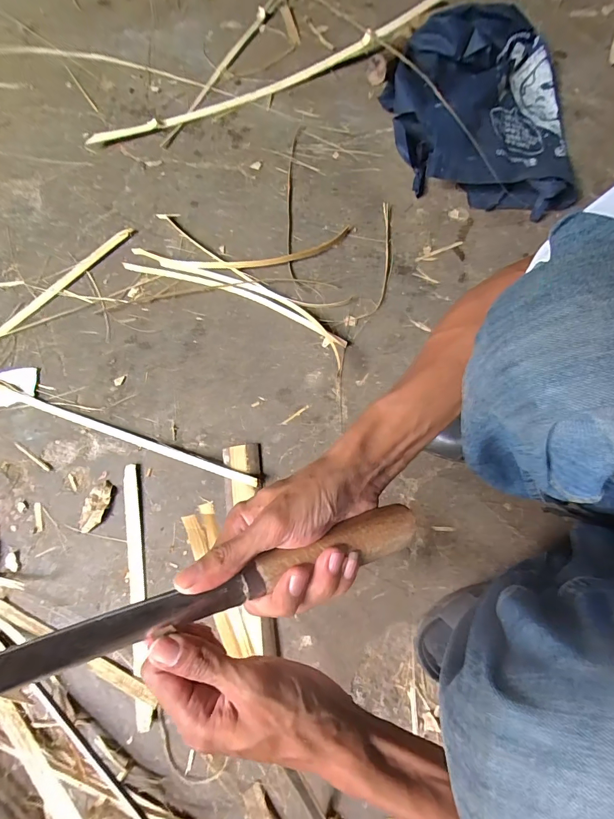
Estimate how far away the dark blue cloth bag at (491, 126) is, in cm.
72.0
